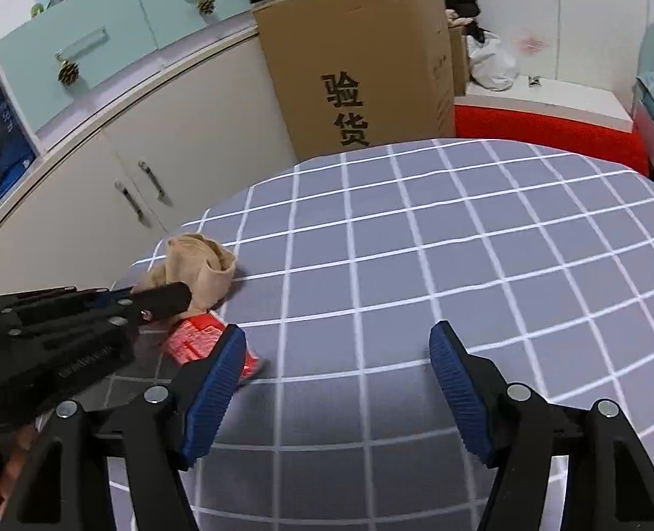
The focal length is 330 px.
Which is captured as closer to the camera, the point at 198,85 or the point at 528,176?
the point at 528,176

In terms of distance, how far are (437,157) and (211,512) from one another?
26.6cm

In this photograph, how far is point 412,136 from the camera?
793mm

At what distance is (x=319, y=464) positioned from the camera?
120 mm

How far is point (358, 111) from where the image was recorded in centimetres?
80.4

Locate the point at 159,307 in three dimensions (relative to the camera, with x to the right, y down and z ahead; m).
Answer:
(-0.087, 0.022, 0.156)

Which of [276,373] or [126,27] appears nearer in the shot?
[276,373]

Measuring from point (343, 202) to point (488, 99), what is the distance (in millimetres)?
1021

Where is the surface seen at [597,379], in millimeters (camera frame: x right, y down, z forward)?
(120, 54, 105)

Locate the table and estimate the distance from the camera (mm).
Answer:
[497,261], 162 mm

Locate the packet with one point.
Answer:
(198,341)

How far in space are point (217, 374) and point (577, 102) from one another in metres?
1.310

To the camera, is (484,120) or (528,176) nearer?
(528,176)

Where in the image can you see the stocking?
(198,268)

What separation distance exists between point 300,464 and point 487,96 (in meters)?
1.169

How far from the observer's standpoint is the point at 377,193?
0.223 metres

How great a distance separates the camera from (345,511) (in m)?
0.104

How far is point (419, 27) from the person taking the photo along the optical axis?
1.875ft

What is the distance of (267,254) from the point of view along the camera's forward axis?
0.209 meters

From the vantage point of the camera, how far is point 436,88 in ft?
2.375
